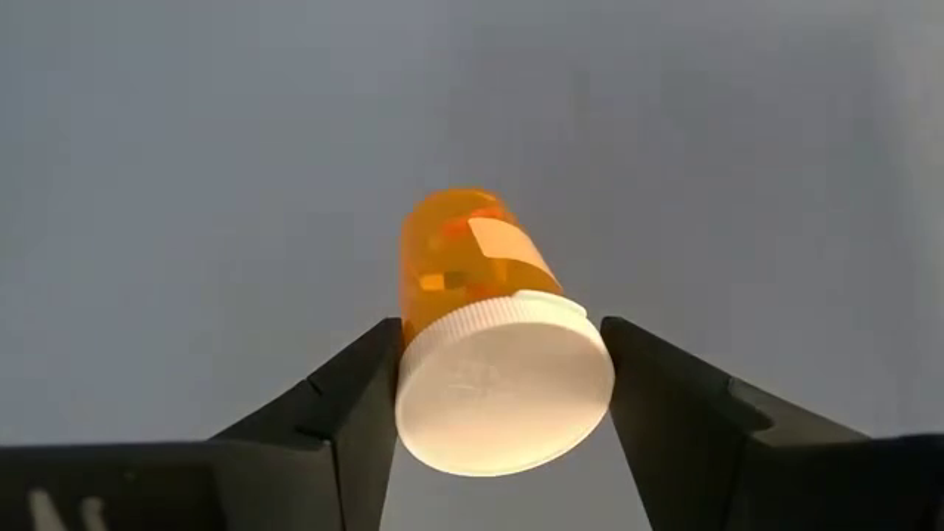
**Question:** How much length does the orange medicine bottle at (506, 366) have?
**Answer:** 7 centimeters

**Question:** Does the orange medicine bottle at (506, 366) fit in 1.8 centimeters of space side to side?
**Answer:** Nope

